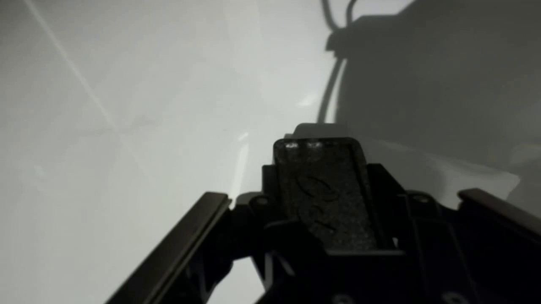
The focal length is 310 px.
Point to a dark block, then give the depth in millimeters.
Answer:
[325,190], 152 millimeters

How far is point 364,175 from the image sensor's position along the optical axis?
156 mm

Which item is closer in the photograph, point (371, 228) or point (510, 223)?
point (510, 223)

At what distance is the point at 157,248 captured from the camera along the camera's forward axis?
0.095 m

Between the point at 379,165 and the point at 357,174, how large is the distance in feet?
0.041

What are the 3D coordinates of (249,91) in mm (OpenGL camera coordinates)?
(-29, 84, -431)

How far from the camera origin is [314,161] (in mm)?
161

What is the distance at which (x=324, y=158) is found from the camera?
0.162 meters

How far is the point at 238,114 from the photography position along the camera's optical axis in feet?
1.412

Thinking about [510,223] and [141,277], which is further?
[510,223]

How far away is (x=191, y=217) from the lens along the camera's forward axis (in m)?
0.110

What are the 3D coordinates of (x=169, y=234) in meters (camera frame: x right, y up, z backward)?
(-0.033, -0.027, -0.101)

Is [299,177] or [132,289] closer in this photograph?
[132,289]

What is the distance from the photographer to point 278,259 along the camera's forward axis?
93 millimetres

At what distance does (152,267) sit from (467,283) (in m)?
0.081

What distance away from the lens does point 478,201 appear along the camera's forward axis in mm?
119

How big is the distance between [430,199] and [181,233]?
0.321 feet
